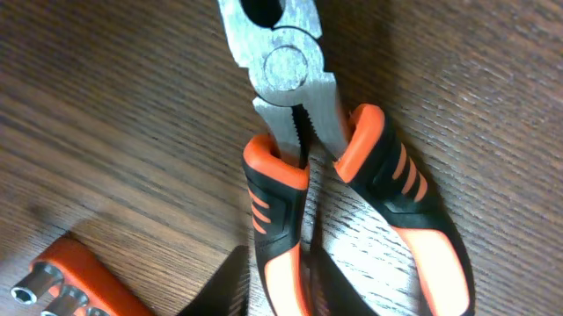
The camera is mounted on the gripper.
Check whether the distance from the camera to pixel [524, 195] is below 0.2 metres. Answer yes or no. Yes
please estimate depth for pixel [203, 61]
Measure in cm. Approximately 7.6 centimetres
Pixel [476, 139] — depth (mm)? Approximately 76 millimetres
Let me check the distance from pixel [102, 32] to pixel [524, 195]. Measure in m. Approximately 0.126 metres
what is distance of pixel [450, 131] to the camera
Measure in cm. Approximately 7.6 centimetres
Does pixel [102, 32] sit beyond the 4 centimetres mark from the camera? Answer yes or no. Yes
